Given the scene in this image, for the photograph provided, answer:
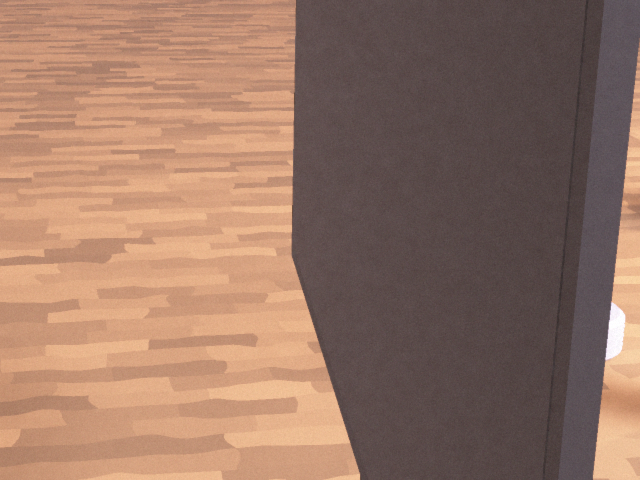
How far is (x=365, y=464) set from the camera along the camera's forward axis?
53.3cm

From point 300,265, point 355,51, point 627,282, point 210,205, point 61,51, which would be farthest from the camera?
point 61,51

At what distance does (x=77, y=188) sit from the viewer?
1.47 metres

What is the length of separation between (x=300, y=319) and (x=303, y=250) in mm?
331

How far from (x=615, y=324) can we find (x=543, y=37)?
0.76 metres

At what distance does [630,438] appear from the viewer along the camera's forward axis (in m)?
0.88

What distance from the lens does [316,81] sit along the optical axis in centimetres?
68.2

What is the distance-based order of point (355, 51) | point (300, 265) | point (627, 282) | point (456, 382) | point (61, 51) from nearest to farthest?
point (456, 382) < point (355, 51) < point (300, 265) < point (627, 282) < point (61, 51)

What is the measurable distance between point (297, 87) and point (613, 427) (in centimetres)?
35.1

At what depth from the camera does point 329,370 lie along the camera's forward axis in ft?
2.14

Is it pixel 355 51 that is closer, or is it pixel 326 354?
pixel 355 51

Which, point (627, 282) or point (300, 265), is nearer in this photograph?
point (300, 265)

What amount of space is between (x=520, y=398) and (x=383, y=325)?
0.617 ft

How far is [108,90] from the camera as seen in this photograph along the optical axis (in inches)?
79.84

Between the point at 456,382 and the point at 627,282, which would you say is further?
the point at 627,282

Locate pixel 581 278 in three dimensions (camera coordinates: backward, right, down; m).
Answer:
(-0.256, 0.055, 0.008)

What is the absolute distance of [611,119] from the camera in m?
0.24

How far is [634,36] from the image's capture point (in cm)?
24.0

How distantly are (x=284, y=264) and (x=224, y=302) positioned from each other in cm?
12.1

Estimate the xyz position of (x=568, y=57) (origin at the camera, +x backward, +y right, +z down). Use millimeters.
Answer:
(-257, 53, -39)

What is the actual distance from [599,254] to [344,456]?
61.2cm

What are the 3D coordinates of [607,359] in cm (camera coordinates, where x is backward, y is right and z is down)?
(-100.9, 23.8, 9.9)

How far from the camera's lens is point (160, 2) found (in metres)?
3.10
